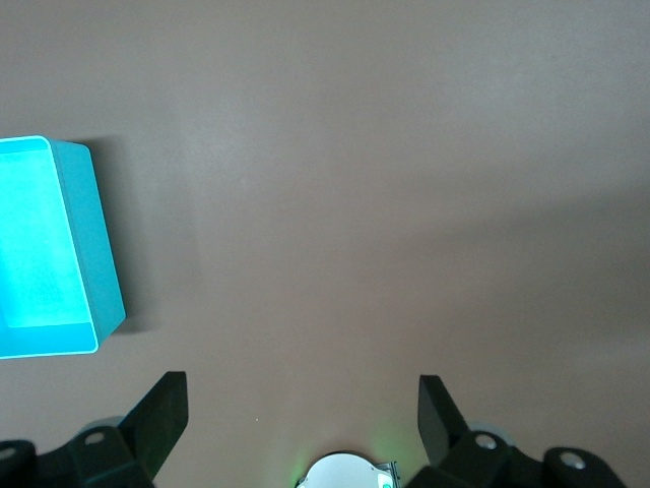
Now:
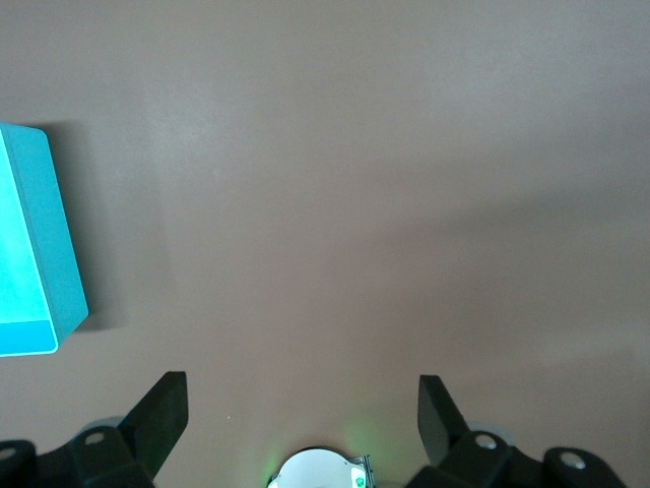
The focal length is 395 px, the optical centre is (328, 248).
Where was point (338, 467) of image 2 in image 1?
[365, 472]
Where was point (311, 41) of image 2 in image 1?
[333, 53]
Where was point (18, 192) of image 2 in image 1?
[65, 203]
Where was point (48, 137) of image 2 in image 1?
[91, 152]
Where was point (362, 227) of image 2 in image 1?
[385, 232]
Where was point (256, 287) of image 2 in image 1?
[282, 291]
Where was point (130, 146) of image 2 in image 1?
[164, 158]
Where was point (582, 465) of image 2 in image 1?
on the gripper
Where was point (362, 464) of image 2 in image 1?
[389, 470]
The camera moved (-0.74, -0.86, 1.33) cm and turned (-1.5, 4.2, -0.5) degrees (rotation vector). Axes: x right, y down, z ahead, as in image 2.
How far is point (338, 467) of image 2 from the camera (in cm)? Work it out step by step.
In image 1: (365, 472)
Lens distortion: small
Corrected for the turn = (365, 472) rotated by (1.5, -4.2, 0.5) degrees = (334, 458)
Parallax in y = 458 - 467 = -9 px, too small to triangulate
Depth by eye ≈ 71.8 cm
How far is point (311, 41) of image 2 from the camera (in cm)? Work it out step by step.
In image 1: (333, 53)
Lens distortion: small
Corrected for the turn = (333, 53) rotated by (1.5, -4.2, 0.5) degrees = (306, 40)
Parallax in x = 306 - 311 = -5 px, too small to triangulate
Depth by eye ≈ 56.0 cm
